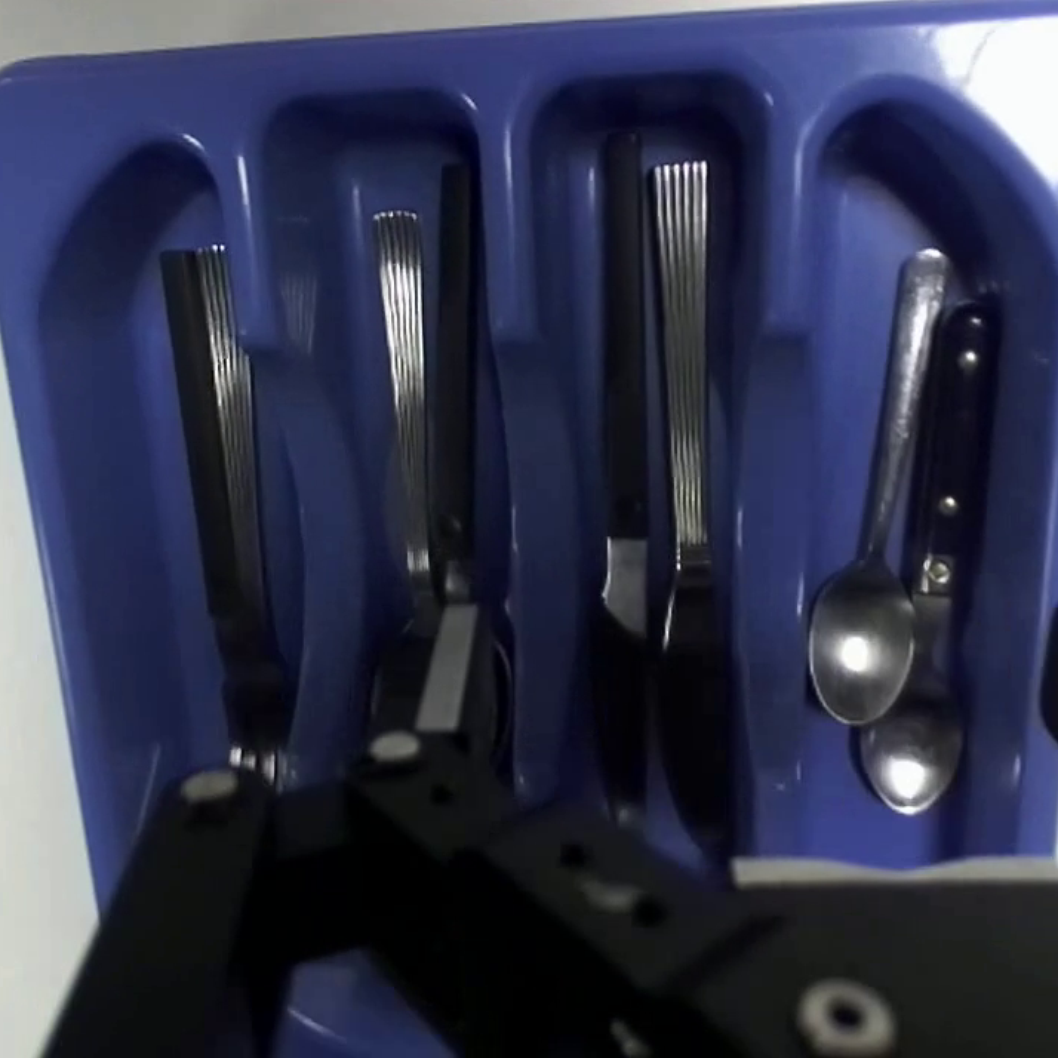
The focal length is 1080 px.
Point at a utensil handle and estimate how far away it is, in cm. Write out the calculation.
Pixel: (922, 277)
Endpoints: (880, 559), (928, 248)
Size in pixels = √((928 − 880)² + (559 − 248)²) = 315 px
Actual size ≈ 8.4 cm
Depth = focal length × actual size / size in pixels = 1080 × 8.4 / 315 = 28.8 cm
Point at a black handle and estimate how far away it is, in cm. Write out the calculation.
Pixel: (626, 403)
Endpoints: (620, 134), (627, 538)
Size in pixels = √((627 − 620)² + (538 − 134)²) = 404 px
Actual size ≈ 11.1 cm
Depth = focal length × actual size / size in pixels = 1080 × 11.1 / 404 = 29.7 cm
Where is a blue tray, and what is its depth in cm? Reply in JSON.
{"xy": [910, 122], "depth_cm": 24.5}
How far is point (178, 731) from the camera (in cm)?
34.9
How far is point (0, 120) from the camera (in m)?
0.270
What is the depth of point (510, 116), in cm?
25.1
